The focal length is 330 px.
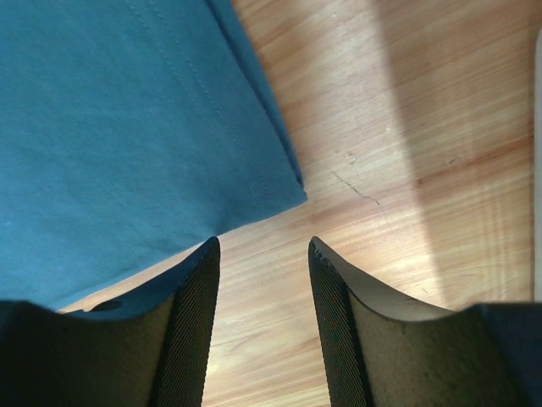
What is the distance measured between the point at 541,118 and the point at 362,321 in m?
0.113

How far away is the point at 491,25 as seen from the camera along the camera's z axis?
0.110m

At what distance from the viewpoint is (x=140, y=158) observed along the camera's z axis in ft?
0.437

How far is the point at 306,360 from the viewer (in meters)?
0.227

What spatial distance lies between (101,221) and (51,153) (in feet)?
0.120

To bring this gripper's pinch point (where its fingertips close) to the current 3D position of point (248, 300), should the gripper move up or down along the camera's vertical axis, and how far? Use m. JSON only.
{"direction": "down", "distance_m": 0.036}

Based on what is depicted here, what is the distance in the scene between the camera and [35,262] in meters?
0.164

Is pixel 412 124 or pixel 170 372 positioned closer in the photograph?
pixel 170 372

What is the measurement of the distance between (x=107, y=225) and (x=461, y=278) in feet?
0.623

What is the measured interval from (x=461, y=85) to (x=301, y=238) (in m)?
0.093

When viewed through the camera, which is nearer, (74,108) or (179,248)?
(74,108)

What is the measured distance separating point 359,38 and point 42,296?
20.0cm

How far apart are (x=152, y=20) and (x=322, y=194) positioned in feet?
0.306

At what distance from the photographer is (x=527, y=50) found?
4.53 inches

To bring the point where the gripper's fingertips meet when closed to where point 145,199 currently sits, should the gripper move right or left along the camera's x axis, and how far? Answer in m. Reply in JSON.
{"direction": "left", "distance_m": 0.053}

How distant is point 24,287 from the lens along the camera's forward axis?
0.569ft

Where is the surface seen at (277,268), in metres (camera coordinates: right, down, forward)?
(0.005, 0.035, 0.174)

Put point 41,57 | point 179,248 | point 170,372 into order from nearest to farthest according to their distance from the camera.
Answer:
point 170,372 < point 41,57 < point 179,248

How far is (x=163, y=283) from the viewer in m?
0.092

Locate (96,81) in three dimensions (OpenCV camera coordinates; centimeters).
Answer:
(-6.1, -4.3, 11.5)

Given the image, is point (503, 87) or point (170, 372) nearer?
point (170, 372)

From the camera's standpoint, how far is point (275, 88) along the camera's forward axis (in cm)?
12.0

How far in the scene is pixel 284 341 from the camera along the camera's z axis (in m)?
0.213

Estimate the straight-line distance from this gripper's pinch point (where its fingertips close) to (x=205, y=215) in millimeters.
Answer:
31

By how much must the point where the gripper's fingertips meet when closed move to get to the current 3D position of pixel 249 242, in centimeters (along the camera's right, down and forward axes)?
(-0.8, -0.1, 1.4)

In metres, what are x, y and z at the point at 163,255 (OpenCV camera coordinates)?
(-0.052, 0.027, 0.164)

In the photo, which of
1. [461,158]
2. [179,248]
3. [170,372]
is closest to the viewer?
[170,372]
